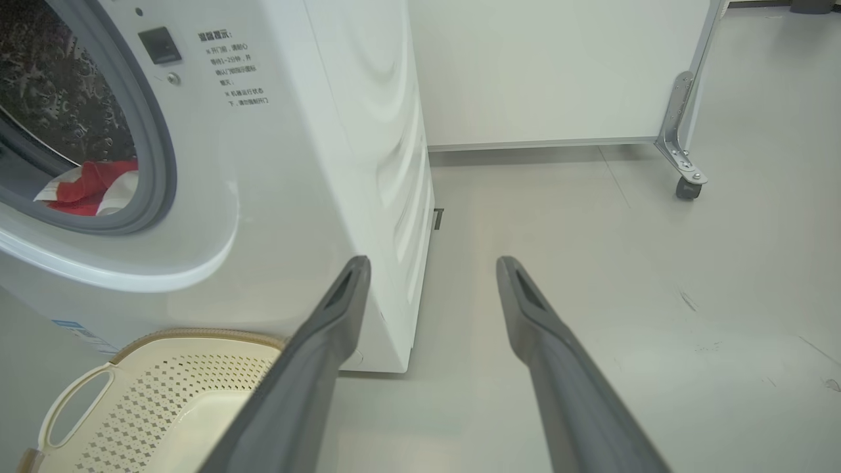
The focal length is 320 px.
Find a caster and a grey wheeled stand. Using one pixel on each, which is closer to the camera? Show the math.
Caster: pixel (687, 191), depth ≈ 71.1 cm
Grey wheeled stand: pixel (667, 143), depth ≈ 78.9 cm
Depths: 71.1 < 78.9
Closer: caster
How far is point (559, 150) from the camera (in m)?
0.959
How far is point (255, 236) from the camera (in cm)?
31.3
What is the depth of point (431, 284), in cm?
66.0
